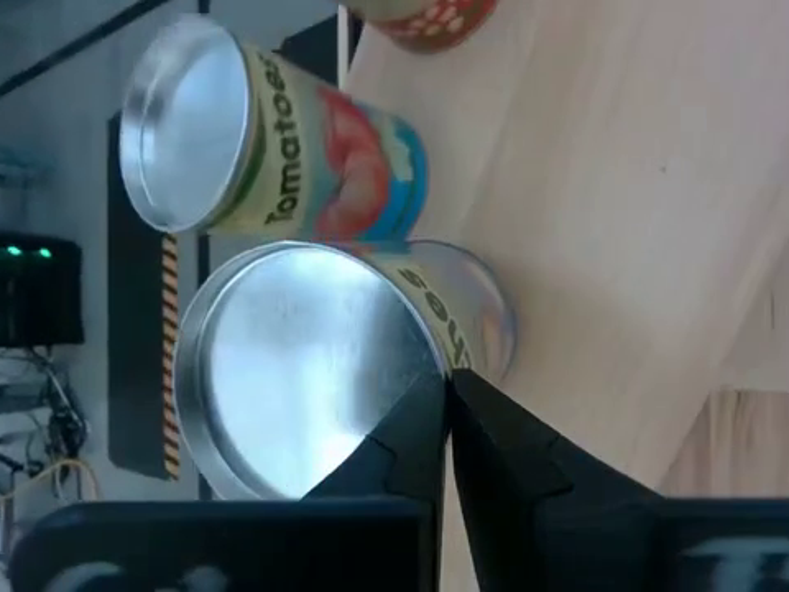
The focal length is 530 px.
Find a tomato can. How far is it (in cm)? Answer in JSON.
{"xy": [262, 157], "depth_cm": 16.3}
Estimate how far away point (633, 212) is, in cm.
18.7
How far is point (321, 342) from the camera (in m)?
0.132
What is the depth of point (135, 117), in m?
0.186
